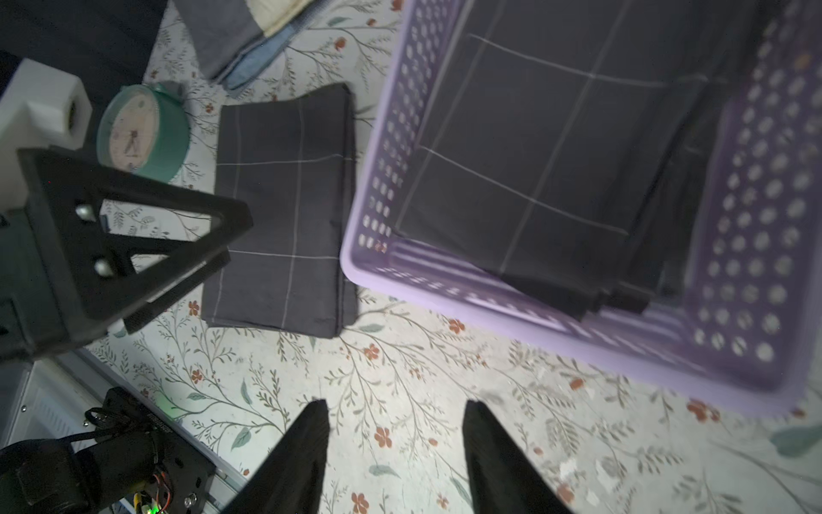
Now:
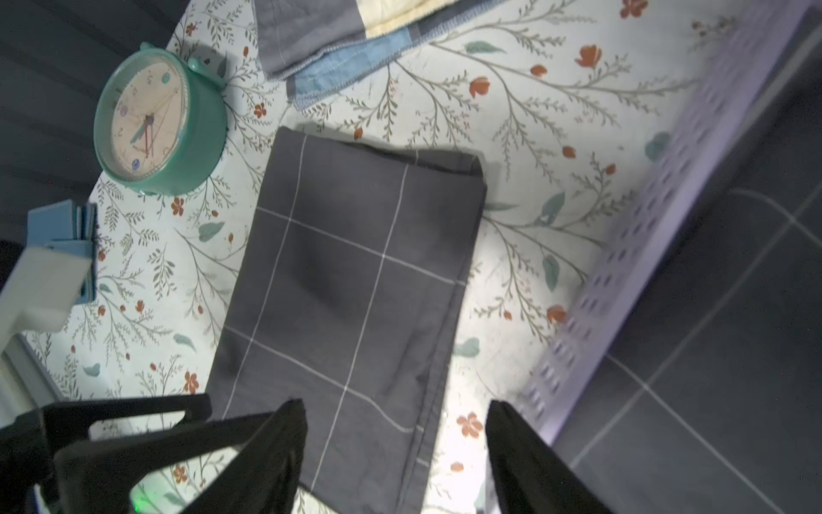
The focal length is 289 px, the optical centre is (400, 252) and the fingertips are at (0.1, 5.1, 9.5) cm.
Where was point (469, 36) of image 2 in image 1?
[328, 16]
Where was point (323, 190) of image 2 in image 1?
[255, 136]
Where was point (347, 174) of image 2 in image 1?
[269, 121]
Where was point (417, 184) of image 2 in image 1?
[309, 108]
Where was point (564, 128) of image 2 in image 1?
[391, 49]
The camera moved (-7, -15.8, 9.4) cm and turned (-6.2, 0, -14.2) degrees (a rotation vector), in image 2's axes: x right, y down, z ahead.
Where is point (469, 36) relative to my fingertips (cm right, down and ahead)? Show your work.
Match in image 1: (328, 16)
Lens distortion: small, but non-square pixels can throw off triangulation
Estimated depth ≈ 22.4 cm
Right of the camera ≈ 5.4 cm
Down from the camera ≈ -15.7 cm
Offset = (right, down, depth) − fingertips = (5.4, -15.7, 22.4) − (0.1, 5.1, 9.5) = (5.3, -20.8, 12.9) cm
Between the fingers? no
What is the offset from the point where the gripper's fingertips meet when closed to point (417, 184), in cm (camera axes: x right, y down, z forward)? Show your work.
Match in image 1: (309, 108)
Lens distortion: small, but non-square pixels can throw off triangulation
Estimated depth ≈ 22.0 cm
Right of the camera ≈ 1.3 cm
Down from the camera ≈ -4.8 cm
Offset = (right, down, depth) − fingertips = (1.3, -4.8, 22.0) − (0.1, 5.1, 9.5) = (1.2, -9.9, 12.5) cm
Between the fingers? no
